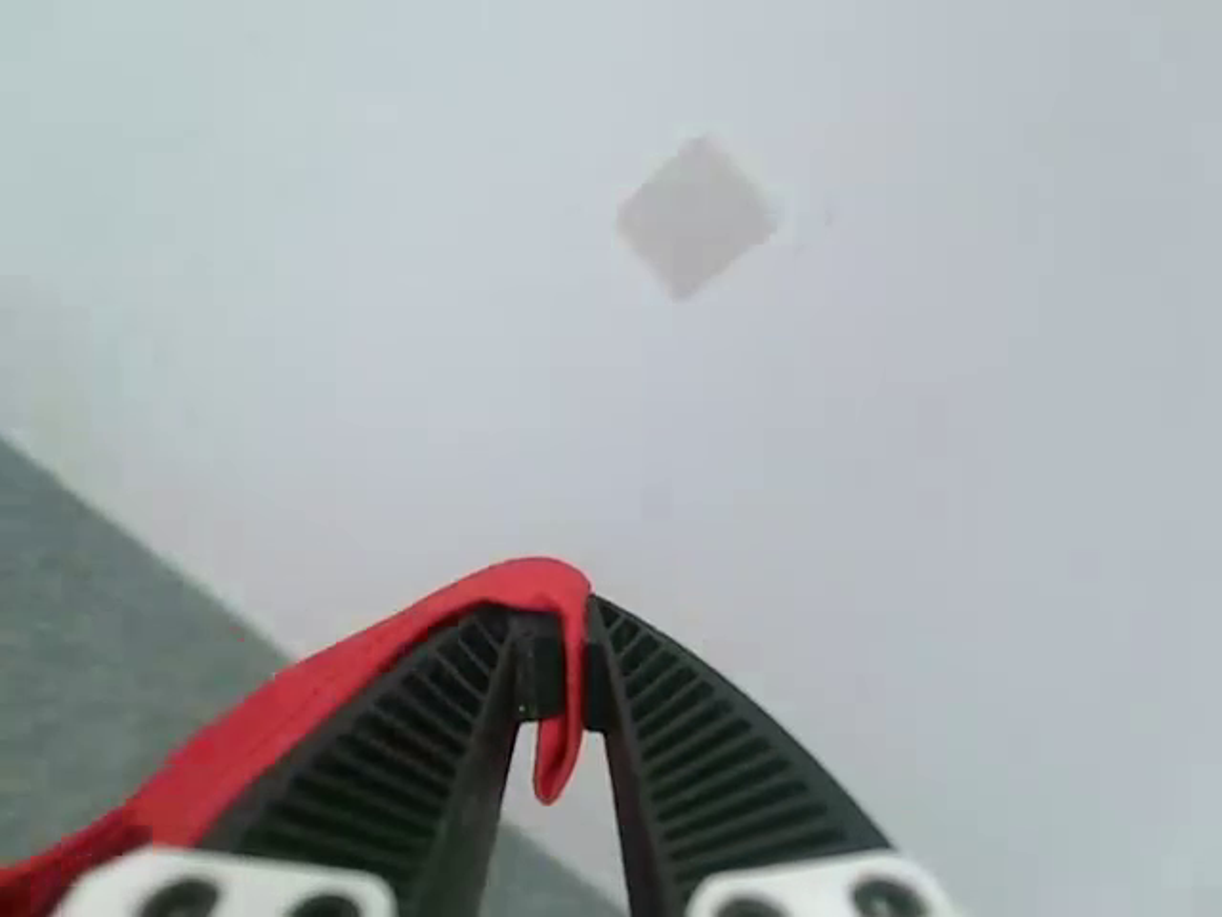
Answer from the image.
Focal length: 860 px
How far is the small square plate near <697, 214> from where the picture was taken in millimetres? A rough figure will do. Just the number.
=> 430
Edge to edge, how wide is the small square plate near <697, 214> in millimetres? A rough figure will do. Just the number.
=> 63
